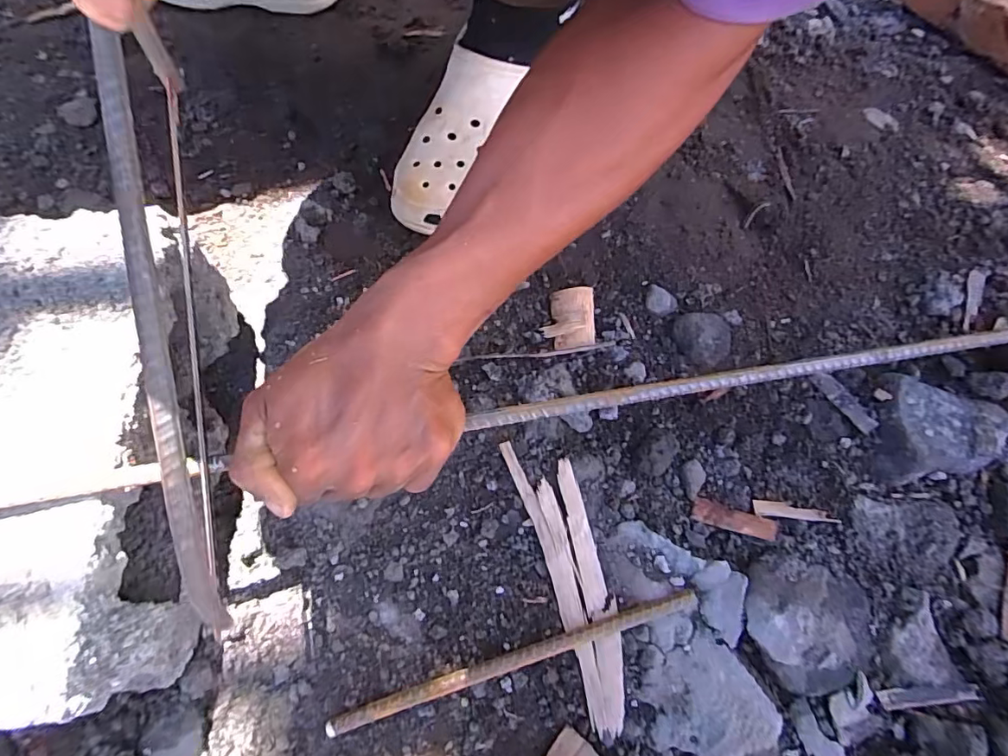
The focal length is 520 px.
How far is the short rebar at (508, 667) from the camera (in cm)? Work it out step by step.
Edges: (324, 730), (694, 595)
True span ≈ 25.5 cm
Apparent span = √((694 − 324)² + (730 − 595)²) = 394 px
Depth = focal length × true span / apparent span = 520 × 25.5 / 394 = 33.7 cm
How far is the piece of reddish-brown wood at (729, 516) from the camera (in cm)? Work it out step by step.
Edges: (692, 506), (777, 533)
True span ≈ 6.4 cm
Apparent span = √((777 − 692)² + (533 − 506)²) = 89 px
Depth = focal length × true span / apparent span = 520 × 6.4 / 89 = 37.4 cm
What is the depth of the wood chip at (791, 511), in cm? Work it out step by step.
Edges: (753, 511), (840, 520)
True span ≈ 6.1 cm
Apparent span = √((840 − 753)² + (520 − 511)²) = 87 px
Depth = focal length × true span / apparent span = 520 × 6.1 / 87 = 36.5 cm
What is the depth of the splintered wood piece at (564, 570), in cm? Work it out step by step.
Edges: (509, 440), (609, 743)
True span ≈ 21.6 cm
Apparent span = √((609 − 509)² + (743 − 440)²) = 319 px
Depth = focal length × true span / apparent span = 520 × 21.6 / 319 = 35.2 cm
